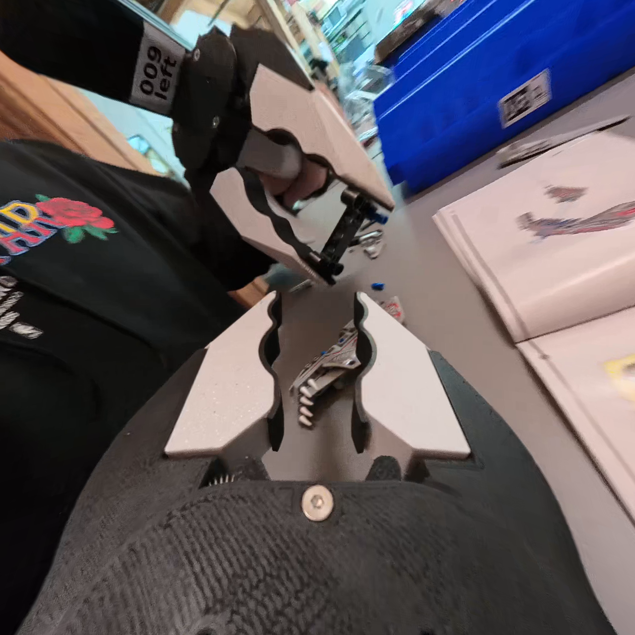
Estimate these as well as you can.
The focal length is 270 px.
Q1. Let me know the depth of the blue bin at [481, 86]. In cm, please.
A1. Its depth is about 27cm.

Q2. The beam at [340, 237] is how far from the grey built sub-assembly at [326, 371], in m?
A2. About 0.11m.

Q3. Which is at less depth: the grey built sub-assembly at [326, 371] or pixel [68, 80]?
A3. Closer: pixel [68, 80]

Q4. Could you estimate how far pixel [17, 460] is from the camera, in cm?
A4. About 18cm.

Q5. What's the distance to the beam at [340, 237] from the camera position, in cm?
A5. Looks like 13cm.

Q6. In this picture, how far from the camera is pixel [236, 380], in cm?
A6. 8cm or so.

